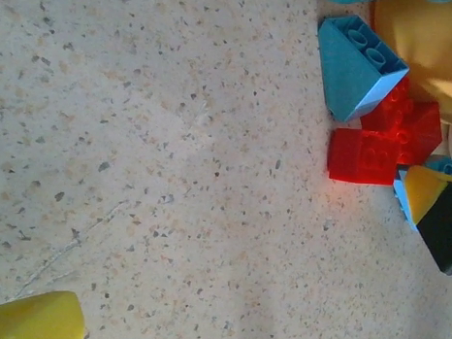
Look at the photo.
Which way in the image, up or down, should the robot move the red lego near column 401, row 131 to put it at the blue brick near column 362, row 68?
Up.

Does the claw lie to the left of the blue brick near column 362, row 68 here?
Yes.

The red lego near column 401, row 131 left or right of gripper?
Right.

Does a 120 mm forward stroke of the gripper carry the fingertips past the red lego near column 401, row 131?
No.

